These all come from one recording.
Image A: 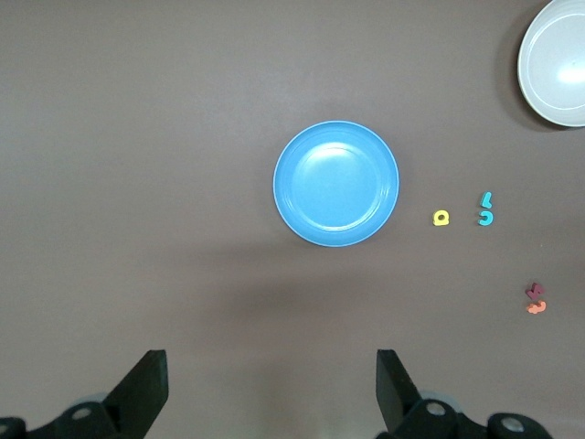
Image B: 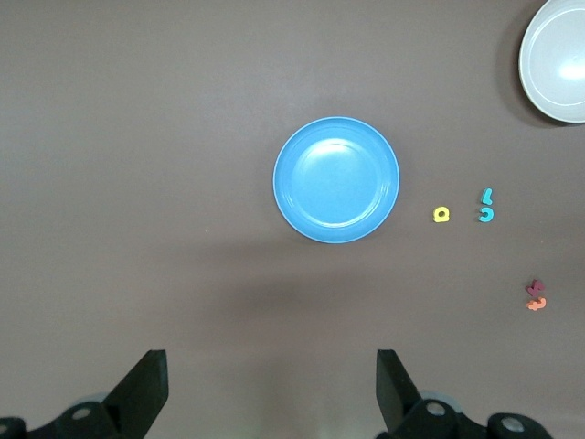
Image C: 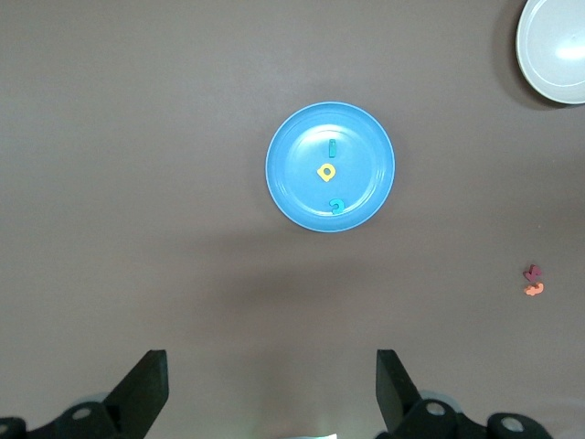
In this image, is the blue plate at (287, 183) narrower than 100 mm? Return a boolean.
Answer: false
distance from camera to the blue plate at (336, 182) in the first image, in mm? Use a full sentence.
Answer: The camera depth at the blue plate at (336, 182) in the first image is 570 mm.
